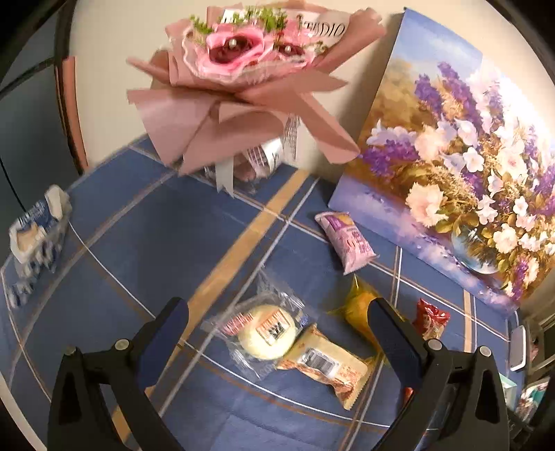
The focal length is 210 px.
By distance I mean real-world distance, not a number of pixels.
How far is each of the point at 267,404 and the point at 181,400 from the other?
0.088m

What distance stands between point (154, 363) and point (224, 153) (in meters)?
0.190

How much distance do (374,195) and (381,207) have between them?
0.026 metres

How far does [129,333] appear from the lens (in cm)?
18.0

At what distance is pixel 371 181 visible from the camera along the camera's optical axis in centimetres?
31.1

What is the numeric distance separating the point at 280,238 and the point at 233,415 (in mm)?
237

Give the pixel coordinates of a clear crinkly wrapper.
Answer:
(265, 330)

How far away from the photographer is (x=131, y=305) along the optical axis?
0.200 metres

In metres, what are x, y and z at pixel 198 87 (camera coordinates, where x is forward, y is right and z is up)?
(0.177, -0.085, 0.163)

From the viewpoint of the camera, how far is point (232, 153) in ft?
0.627

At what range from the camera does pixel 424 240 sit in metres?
0.316

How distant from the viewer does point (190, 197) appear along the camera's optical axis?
0.324m

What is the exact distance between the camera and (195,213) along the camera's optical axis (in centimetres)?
30.6

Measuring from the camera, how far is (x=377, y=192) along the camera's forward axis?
1.035ft

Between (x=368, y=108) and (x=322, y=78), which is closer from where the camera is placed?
(x=322, y=78)

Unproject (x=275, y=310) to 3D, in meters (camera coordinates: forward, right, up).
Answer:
(0.187, -0.001, -0.066)

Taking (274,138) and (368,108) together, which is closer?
(274,138)

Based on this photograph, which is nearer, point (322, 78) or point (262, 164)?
point (322, 78)
